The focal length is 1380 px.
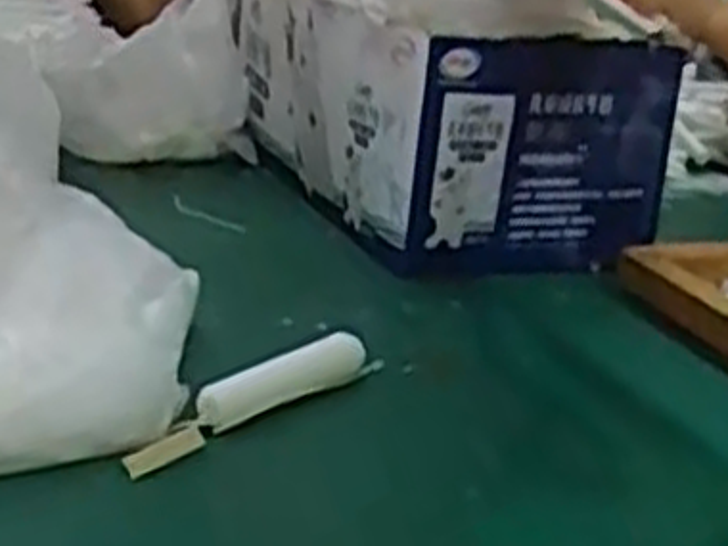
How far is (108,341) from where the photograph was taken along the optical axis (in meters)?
0.526

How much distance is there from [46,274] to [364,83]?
0.863ft

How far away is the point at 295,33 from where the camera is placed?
812mm

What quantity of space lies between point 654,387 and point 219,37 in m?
0.367

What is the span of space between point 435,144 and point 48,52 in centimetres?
25.3

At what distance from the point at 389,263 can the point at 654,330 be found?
145mm

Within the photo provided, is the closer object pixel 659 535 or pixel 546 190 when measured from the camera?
pixel 659 535

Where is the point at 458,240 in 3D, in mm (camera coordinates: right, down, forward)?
(52, -18, 749)

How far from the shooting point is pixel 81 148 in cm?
84.3

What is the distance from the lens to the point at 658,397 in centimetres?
62.6

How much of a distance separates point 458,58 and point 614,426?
217mm

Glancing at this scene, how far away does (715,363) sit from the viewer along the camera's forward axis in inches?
26.46

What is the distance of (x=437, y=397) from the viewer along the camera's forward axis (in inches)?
23.49

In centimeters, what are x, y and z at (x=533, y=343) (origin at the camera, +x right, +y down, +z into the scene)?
(8.3, 3.5, 67.8)

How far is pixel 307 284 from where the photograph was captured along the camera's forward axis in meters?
0.710

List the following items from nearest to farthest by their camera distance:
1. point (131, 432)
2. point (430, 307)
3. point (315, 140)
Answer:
point (131, 432)
point (430, 307)
point (315, 140)

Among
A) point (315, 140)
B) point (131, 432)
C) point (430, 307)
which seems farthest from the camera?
point (315, 140)

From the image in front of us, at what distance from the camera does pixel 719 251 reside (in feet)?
2.533

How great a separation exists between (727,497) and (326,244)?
293mm

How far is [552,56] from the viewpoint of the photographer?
72.3 cm

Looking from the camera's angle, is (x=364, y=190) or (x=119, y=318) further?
(x=364, y=190)

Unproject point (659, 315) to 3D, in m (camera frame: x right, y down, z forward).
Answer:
(0.155, 0.022, 0.722)

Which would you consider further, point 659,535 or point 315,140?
point 315,140
